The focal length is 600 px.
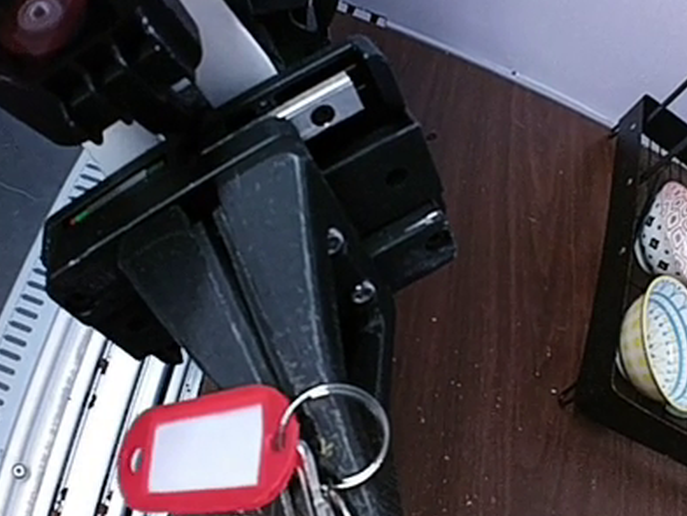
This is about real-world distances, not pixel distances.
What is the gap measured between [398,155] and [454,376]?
35.1 cm

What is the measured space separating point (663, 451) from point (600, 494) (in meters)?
0.069

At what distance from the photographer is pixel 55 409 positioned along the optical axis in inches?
14.36

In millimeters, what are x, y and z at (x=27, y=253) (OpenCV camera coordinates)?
(-237, -3, 404)

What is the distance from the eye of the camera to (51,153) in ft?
1.456

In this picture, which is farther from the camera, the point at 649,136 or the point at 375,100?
the point at 649,136

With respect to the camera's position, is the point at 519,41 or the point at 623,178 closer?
the point at 623,178

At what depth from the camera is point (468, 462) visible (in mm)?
437

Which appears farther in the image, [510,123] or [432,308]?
[510,123]

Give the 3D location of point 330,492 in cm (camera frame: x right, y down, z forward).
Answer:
(-0.3, 4.0, 9.6)

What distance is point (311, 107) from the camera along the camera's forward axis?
13.8 centimetres

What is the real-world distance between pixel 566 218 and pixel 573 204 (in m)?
0.024

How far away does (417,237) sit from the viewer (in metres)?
0.160

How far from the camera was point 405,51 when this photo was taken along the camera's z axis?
62.7cm

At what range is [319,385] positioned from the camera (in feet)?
0.343

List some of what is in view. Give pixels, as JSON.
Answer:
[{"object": "wire ring", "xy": [344, 439]}]

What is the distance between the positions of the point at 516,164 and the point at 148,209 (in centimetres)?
52.8

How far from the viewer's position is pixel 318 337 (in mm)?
107
